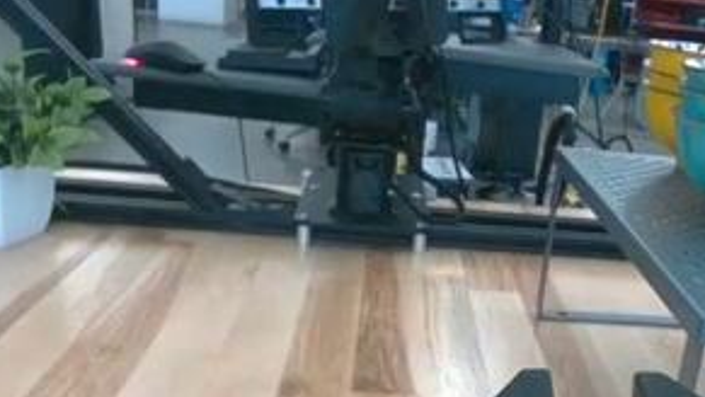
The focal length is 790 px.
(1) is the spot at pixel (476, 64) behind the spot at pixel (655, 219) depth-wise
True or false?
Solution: True.
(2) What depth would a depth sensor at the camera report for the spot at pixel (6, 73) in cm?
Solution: 68.8 cm.
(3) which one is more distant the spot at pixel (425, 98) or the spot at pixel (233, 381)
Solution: The spot at pixel (425, 98).
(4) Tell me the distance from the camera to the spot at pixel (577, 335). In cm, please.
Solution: 57.7 cm.
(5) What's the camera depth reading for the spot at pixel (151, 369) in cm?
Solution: 50.9 cm.
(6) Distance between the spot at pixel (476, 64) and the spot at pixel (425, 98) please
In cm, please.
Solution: 52.6 cm.
